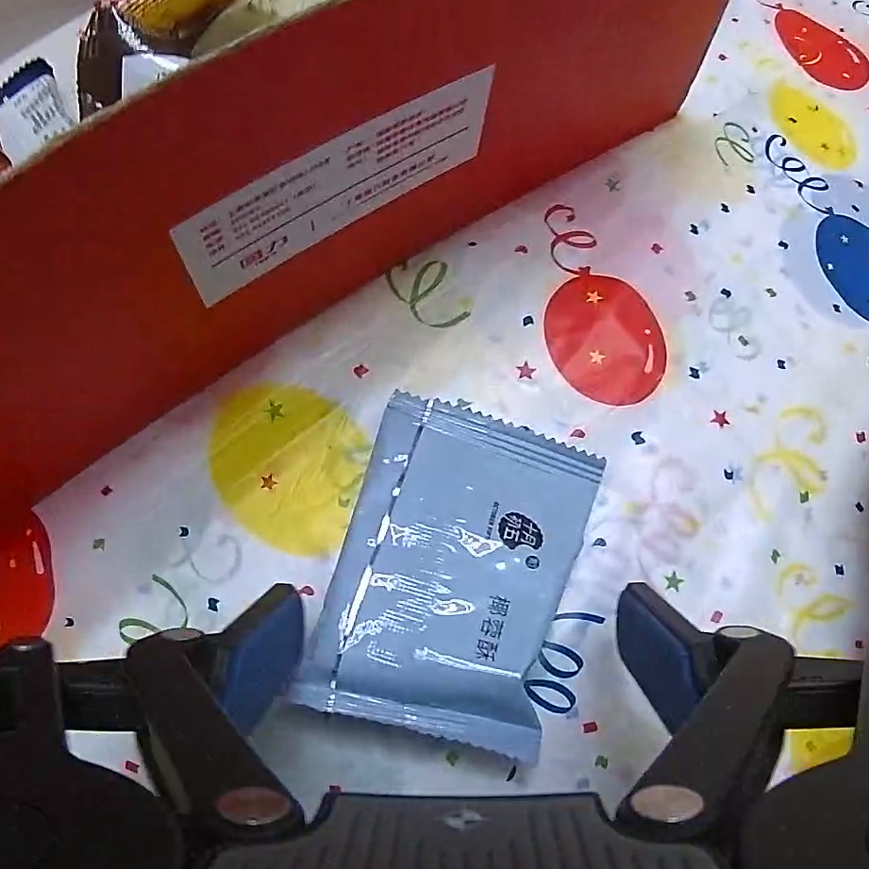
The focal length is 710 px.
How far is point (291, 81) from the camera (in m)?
0.111
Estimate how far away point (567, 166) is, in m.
0.218
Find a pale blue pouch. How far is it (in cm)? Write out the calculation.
Pixel: (466, 530)
Opposite edges: (345, 545), (559, 599)
Span in the image = sqrt((559 - 345)^2 + (599 - 545)^2) = 221 px
Actual span ≈ 5.3 cm
Distance from the camera = focal length * actual span / span in the image = 710 * 5.3 / 221 = 17.0 cm
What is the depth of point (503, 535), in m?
0.169
